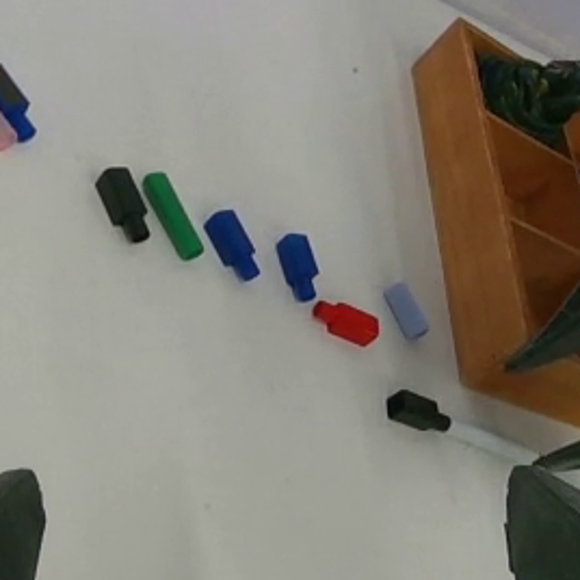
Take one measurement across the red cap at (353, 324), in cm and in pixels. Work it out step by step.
Physical span ≈ 3.4 cm
Opposite edges: (314, 309), (376, 334)
Span in pixels = √((376 − 314)² + (334 − 309)²) = 67 px
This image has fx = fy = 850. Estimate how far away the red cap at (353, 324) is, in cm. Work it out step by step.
Depth = focal length × physical span / span in pixels = 850 × 3.4 / 67 = 43.1 cm
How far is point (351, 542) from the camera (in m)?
0.363
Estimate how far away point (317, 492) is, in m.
0.365
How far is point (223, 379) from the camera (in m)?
0.362
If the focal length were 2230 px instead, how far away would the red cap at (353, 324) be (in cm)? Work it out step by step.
Depth = focal length × physical span / span in pixels = 2230 × 3.4 / 67 = 113.2 cm
